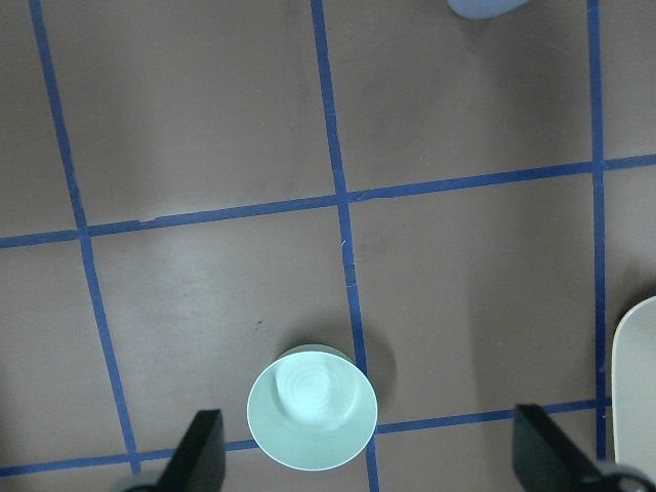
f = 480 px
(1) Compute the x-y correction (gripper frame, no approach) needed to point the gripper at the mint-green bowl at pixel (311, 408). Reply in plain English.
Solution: Move 3.2 cm to the left and 13.9 cm down.
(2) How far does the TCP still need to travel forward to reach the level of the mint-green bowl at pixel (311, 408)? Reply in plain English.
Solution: Looks like 30.3 cm.
